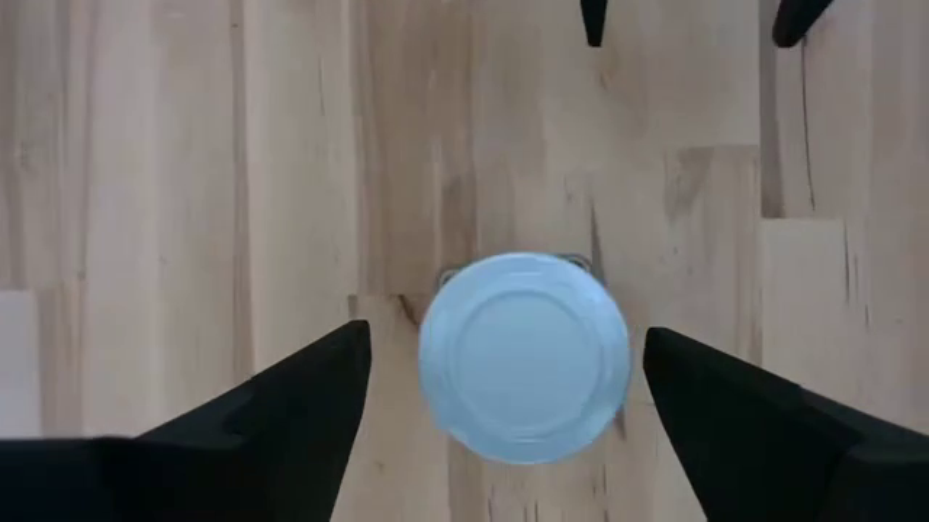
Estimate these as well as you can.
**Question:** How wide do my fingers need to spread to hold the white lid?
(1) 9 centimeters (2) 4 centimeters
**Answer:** 2

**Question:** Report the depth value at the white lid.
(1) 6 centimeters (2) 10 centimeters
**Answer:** 2

